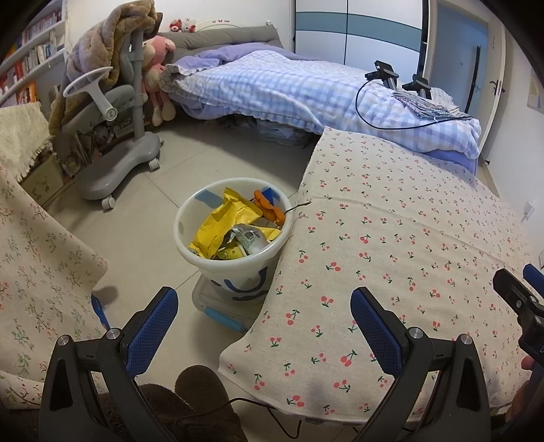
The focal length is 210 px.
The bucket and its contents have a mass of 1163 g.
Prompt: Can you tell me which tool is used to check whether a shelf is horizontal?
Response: A spirit level

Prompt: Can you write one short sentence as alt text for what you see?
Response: A bedroom with a bucket of crumpled wrappers on the floor beside a table with a floral cloth.

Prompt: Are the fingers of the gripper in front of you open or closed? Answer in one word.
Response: Open

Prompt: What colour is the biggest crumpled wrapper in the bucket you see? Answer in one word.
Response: Yellow

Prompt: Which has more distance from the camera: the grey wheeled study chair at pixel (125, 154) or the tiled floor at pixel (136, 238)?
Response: the grey wheeled study chair

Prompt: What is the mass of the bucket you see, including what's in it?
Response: 1163 g

